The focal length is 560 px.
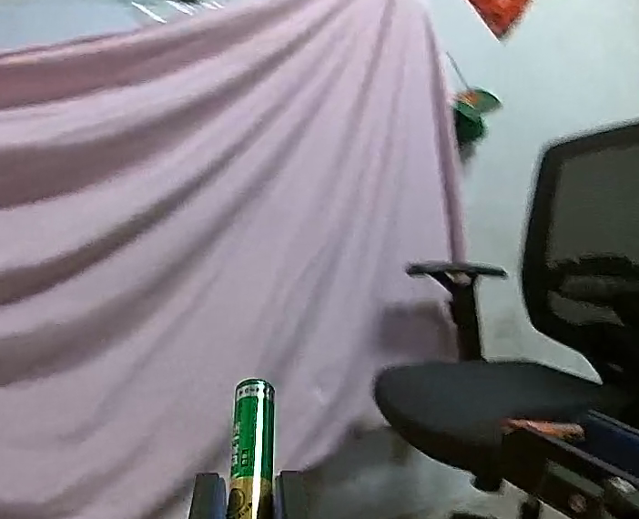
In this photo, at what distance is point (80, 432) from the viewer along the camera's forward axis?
87.5 centimetres

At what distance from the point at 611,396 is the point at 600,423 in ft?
2.466

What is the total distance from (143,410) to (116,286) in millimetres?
229

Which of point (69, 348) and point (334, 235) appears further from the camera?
point (334, 235)

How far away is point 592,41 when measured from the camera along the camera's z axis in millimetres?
1938

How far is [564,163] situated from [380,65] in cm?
47.4

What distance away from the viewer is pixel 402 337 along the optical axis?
123.7 cm

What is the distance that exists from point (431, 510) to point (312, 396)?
0.561 m

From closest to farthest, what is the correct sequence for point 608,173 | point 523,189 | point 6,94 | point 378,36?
point 6,94, point 608,173, point 378,36, point 523,189

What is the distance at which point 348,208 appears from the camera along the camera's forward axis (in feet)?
3.877

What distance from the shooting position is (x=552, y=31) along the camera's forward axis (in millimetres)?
1782

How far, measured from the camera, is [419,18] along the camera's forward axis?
1341 millimetres

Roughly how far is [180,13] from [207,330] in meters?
0.671

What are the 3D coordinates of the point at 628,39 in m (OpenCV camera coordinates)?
(1.425, -1.045, 2.140)

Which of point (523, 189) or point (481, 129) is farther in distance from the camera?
point (523, 189)

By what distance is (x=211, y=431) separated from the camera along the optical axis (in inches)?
38.85

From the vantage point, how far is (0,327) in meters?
0.824

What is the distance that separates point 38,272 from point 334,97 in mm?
721

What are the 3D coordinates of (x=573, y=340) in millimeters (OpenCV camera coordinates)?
(542, 151, 1093)

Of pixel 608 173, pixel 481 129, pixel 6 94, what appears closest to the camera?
pixel 6 94

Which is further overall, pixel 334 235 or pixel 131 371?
pixel 334 235

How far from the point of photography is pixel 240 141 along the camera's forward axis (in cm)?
109.0

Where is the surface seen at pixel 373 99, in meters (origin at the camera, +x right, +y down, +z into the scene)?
(0.130, -0.368, 1.248)
